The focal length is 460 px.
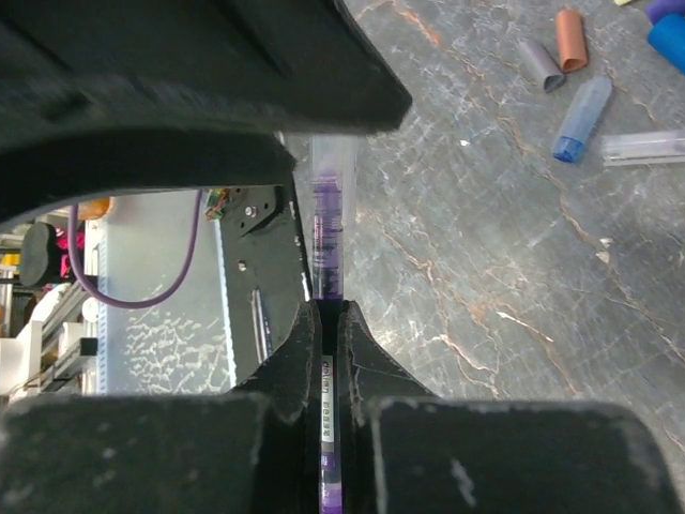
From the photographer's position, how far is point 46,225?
2097 mm

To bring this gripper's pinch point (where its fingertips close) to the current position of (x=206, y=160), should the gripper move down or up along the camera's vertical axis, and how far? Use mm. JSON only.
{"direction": "up", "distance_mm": 51}

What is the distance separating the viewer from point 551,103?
0.256m

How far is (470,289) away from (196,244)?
1.164ft

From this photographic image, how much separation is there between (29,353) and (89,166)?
937 millimetres

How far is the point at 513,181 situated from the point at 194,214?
1.225ft

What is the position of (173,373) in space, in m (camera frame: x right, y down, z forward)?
(-0.194, 0.134, 0.528)

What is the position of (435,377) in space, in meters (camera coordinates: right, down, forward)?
(0.057, 0.074, 0.285)

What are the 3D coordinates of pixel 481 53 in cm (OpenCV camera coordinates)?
(8.8, -13.0, 29.4)

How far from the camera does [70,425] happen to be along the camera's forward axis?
0.032 meters

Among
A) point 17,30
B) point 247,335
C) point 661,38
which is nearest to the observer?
point 17,30

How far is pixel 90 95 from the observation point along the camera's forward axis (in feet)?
0.242

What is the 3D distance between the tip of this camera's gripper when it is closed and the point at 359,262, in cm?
19.8

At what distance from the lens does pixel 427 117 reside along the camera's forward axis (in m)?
0.318

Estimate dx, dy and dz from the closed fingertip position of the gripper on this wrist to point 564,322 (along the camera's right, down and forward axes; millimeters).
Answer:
(116, 16, 86)

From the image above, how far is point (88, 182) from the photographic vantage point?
0.443 feet

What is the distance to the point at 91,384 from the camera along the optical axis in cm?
72.2

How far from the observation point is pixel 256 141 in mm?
174

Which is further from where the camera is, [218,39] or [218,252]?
[218,252]

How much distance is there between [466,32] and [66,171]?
0.266 metres

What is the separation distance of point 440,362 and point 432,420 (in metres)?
0.262

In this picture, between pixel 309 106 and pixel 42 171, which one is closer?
pixel 309 106

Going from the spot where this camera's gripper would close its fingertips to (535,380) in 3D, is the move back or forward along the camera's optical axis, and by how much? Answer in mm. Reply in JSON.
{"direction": "forward", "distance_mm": 92}

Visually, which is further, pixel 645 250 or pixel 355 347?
pixel 645 250

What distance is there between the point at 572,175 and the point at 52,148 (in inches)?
9.15

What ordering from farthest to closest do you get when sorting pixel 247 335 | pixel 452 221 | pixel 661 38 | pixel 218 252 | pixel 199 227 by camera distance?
pixel 199 227 > pixel 218 252 > pixel 247 335 > pixel 452 221 > pixel 661 38

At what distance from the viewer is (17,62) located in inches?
2.65
